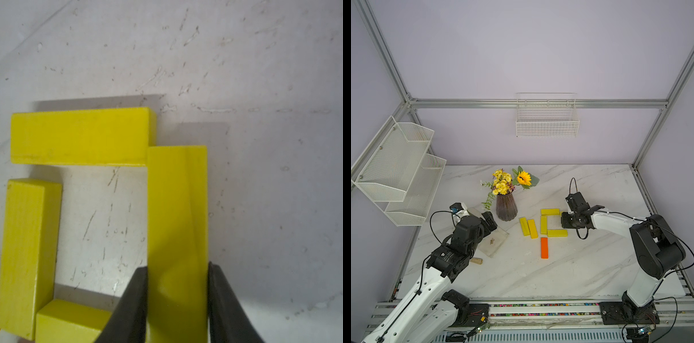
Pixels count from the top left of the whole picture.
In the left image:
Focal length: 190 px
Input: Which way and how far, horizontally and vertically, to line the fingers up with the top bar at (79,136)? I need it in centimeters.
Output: 5.5 centimeters to the left / 5.5 centimeters up.
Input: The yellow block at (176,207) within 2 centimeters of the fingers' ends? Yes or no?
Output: No.
